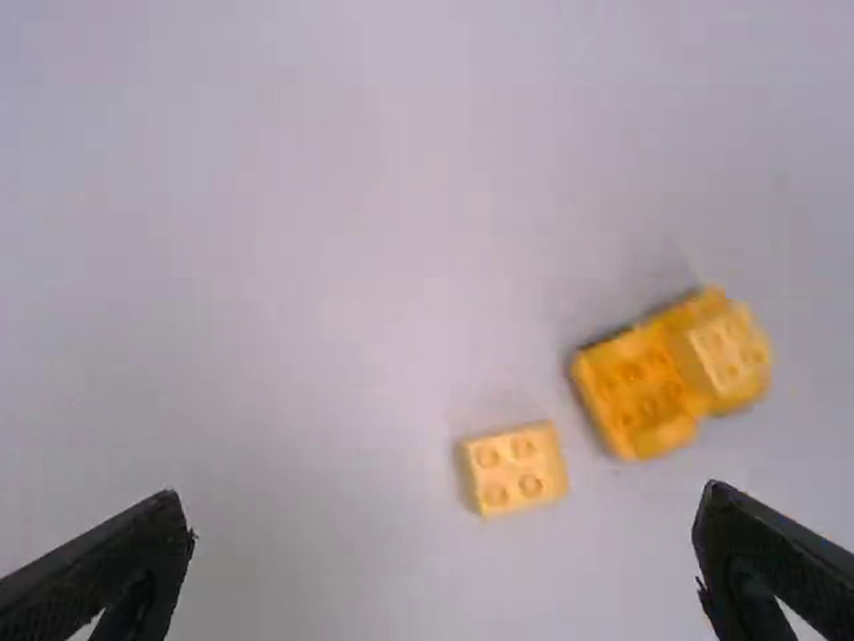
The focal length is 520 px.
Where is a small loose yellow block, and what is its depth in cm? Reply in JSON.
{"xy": [514, 468], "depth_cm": 22.4}
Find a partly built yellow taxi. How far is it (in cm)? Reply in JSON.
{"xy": [641, 387], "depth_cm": 24.2}
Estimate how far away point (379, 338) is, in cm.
24.2
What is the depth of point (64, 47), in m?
0.237
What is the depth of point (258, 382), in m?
0.226
